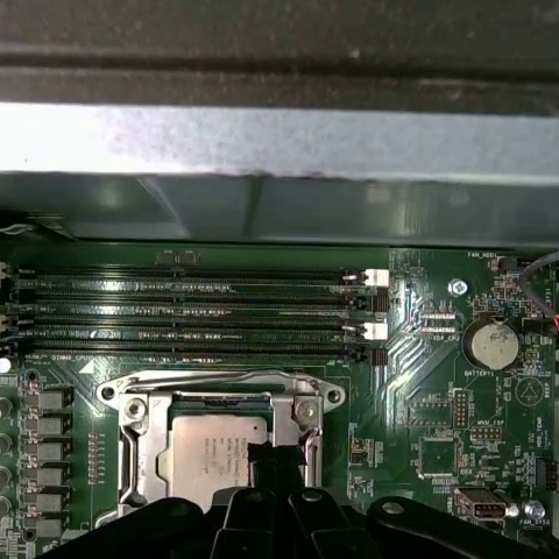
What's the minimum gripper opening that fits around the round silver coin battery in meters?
0.020 m

